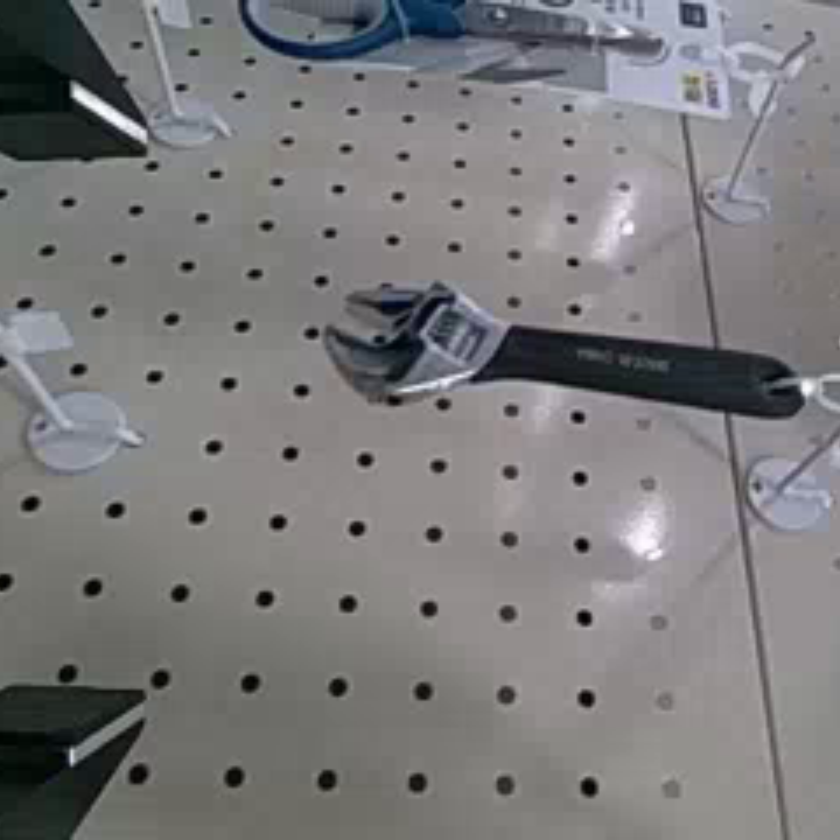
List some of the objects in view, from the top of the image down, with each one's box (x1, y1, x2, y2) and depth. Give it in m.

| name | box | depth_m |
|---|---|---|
| white pegboard hook | [140, 0, 234, 147] | 0.370 |
| white pegboard hook | [700, 35, 816, 224] | 0.408 |

